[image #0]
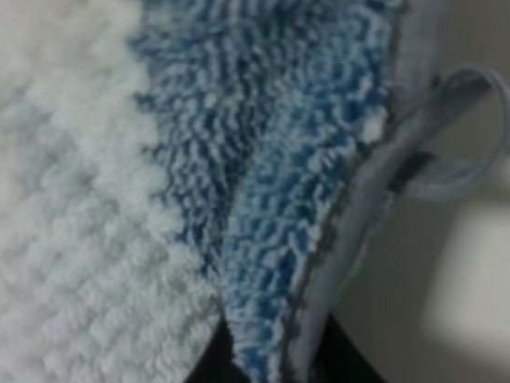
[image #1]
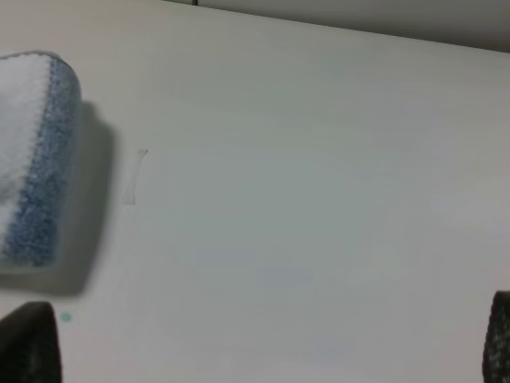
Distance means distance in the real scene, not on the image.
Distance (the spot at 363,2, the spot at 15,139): 427 mm.
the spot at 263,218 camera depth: 476 mm.
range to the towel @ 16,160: 402 mm.
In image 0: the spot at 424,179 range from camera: 109 mm.
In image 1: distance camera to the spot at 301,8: 664 mm.
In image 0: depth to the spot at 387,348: 120 mm.
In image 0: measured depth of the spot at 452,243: 115 mm.
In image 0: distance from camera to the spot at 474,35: 105 mm.
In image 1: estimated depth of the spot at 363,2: 655 mm.
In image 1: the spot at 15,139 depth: 409 mm.
